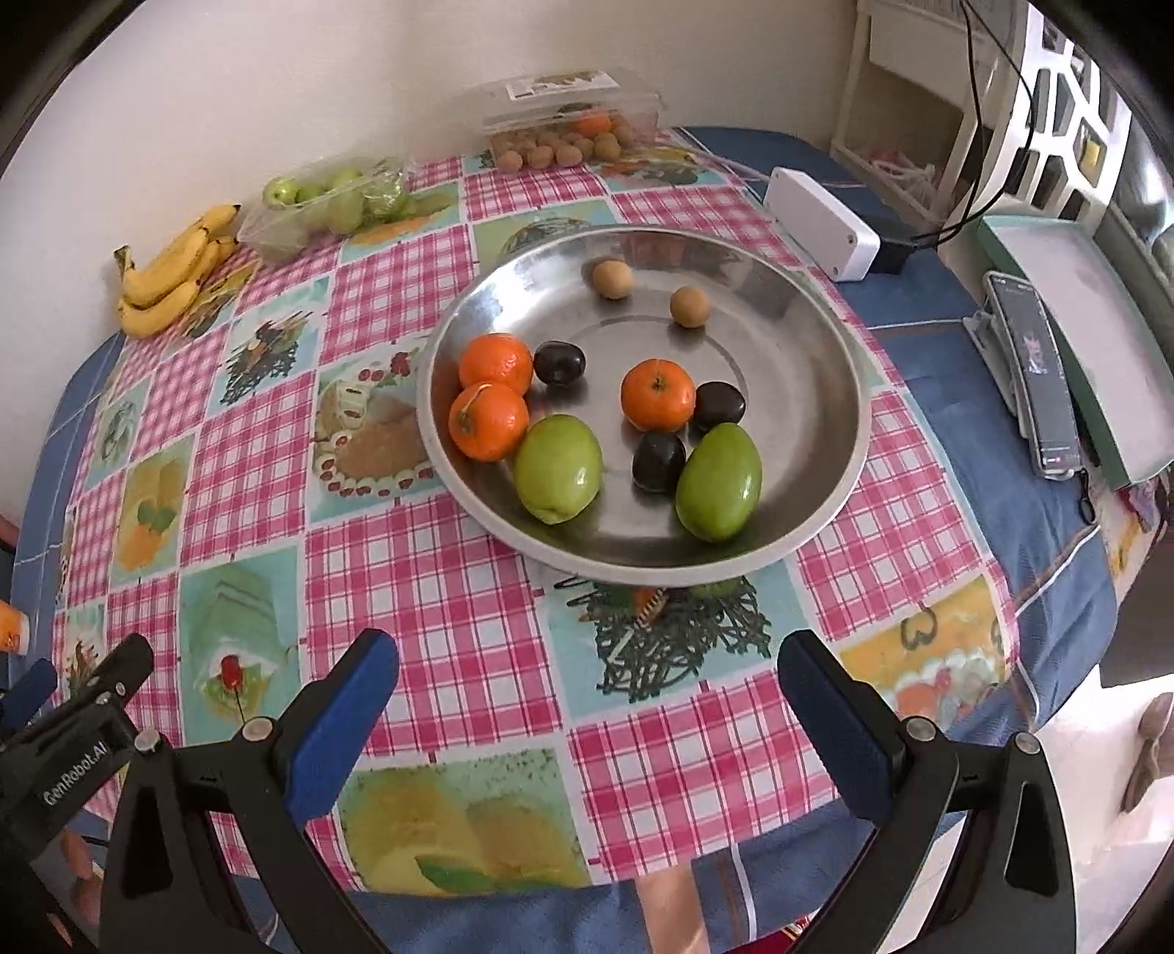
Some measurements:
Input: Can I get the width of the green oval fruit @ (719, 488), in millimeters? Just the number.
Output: 35
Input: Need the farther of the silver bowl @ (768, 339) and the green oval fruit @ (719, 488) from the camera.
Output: silver bowl
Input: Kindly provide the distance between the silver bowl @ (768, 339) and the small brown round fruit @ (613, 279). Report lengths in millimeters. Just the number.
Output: 100
